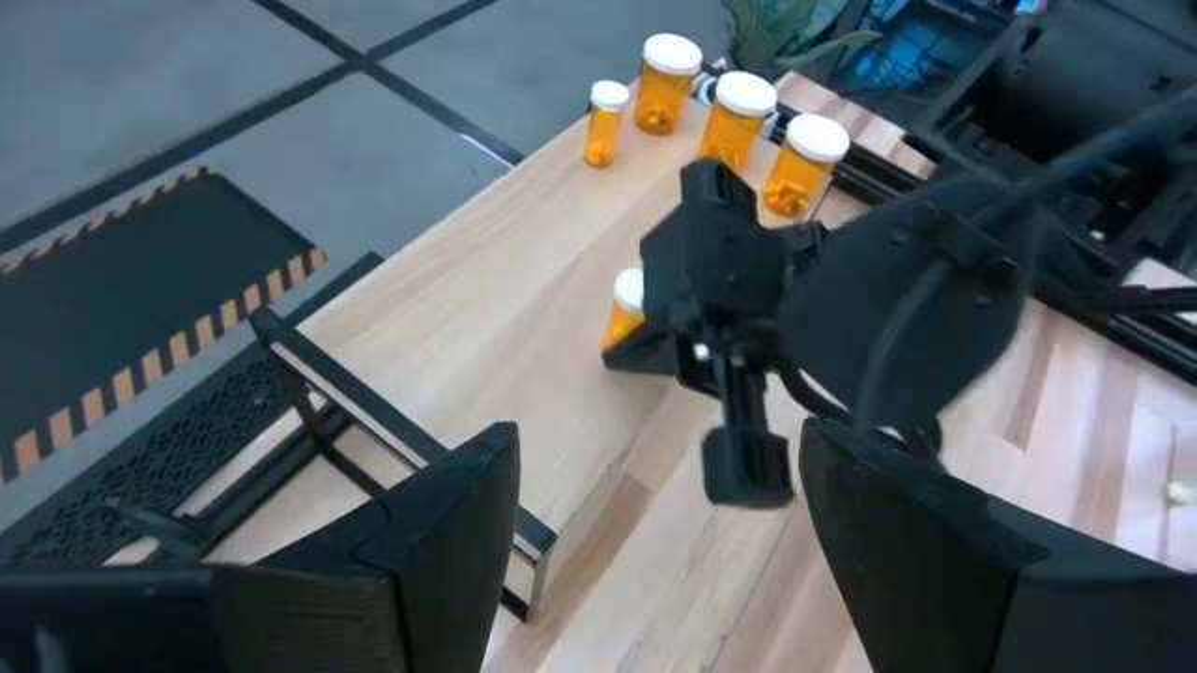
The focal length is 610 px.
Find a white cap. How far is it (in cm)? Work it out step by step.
Pixel: (816, 137)
Edges: (789, 123), (846, 152)
Size in pixels = sqrt((846 - 789)^2 + (152 - 123)^2) = 64 px
Actual size: about 4.5 cm
Distance = focal length * actual size / size in pixels = 610 * 4.5 / 64 = 42.9 cm
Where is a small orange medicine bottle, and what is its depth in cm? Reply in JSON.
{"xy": [625, 318], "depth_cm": 36.1}
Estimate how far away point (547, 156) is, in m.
0.472
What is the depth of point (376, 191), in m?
1.731
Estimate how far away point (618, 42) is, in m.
2.392
